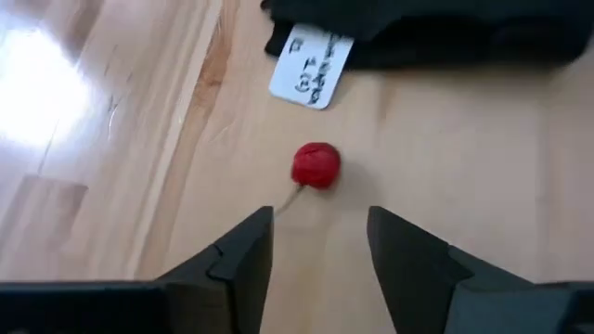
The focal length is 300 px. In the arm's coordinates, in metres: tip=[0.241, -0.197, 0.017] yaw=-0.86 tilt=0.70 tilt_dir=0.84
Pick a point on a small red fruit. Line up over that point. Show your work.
Small red fruit: at (316, 166)
Where the gripper would land: (329, 234)
Error right in the picture ≈ -0.005 m
Error up in the picture ≈ 0.027 m
Picture right, in the arm's axes = (cos(yaw), sin(yaw)) = (cos(-0.86), sin(-0.86)) = (0.652, -0.758)
Picture up, in the arm's axes = (-sin(yaw), cos(yaw)) = (0.758, 0.652)
Move = error right × picture right + error up × picture up = -0.005 × (0.652, -0.758) + 0.027 × (0.758, 0.652) = (0.017, 0.021) m
New position = tip + move = (0.241, -0.197) + (0.017, 0.021) = (0.258, -0.176) m
Distance to move = √(0.017² + 0.021²) = 0.027 m
Lined up before the move (within 0.02 m)? 0.027 ≥ 0.02, so no
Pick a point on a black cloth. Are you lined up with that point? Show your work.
Black cloth: at (436, 33)
Where the gripper would land: (329, 234)
Error right in the picture ≈ 0.057 m
Error up in the picture ≈ 0.092 m
Picture right, in the arm's axes = (cos(yaw), sin(yaw)) = (cos(-0.86), sin(-0.86)) = (0.652, -0.758)
Picture up, in the arm's axes = (-sin(yaw), cos(yaw)) = (0.758, 0.652)
Move = error right × picture right + error up × picture up = 0.057 × (0.652, -0.758) + 0.092 × (0.758, 0.652) = (0.107, 0.017) m
New position = tip + move = (0.241, -0.197) + (0.107, 0.017) = (0.348, -0.180) m
Distance to move = √(0.107² + 0.017²) = 0.108 m
Lined up (within 0.02 m)? 0.108 ≥ 0.02, so no
